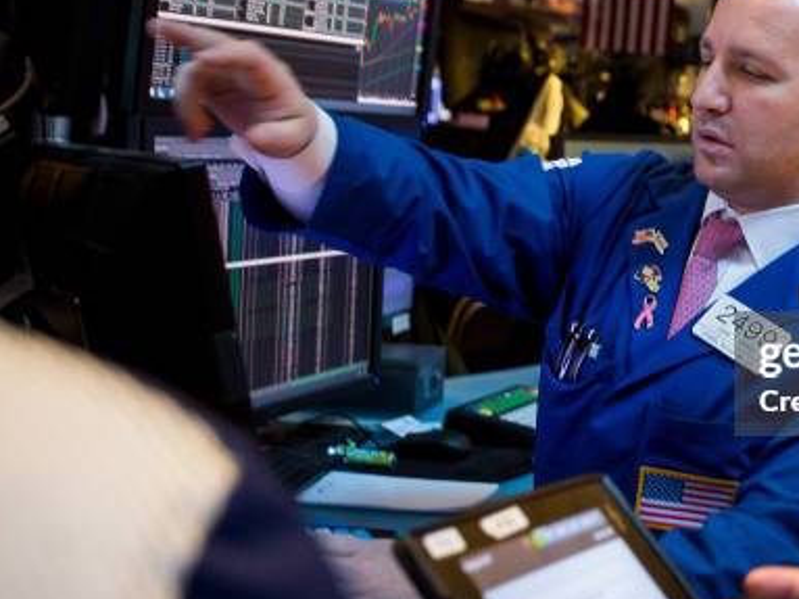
Camera distance of the id badge near x=739, y=332? Give it in feet. 6.6 feet
Before I go further, how long is the id badge near x=739, y=332? Give it in feet. 0.3 feet
nearer the camera? the bald trader near x=635, y=266 or the computer monitor near x=132, y=268 the computer monitor
